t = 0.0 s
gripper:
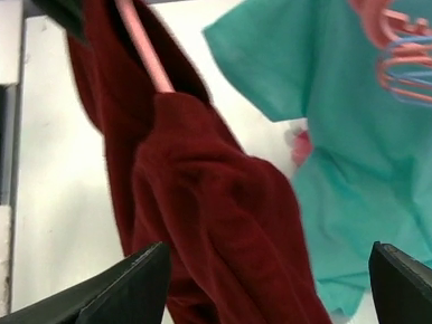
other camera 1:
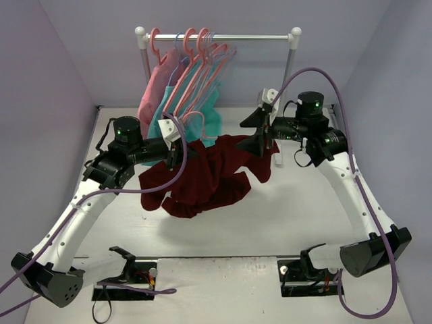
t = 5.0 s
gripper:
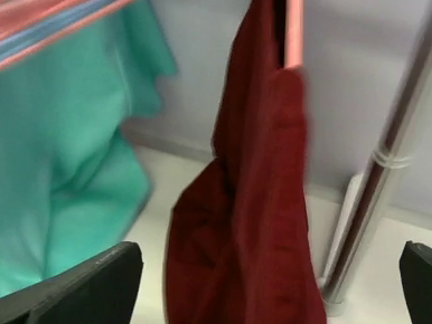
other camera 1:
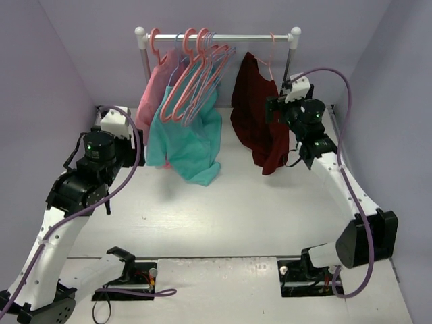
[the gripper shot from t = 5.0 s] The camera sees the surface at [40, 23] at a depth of 13.1in.
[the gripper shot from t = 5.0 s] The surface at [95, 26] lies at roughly 16.8in from the camera.
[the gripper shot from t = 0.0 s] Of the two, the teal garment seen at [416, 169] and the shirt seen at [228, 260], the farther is the teal garment.
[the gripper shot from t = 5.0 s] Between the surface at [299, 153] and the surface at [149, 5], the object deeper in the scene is the surface at [149, 5].
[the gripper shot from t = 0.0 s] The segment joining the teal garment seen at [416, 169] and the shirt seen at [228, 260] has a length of 14.0in.
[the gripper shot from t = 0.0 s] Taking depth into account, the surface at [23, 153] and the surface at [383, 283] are 22.8in apart.
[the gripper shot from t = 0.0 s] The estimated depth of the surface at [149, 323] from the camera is 4.9in.
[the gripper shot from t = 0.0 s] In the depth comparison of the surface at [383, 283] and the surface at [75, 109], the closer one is the surface at [383, 283].
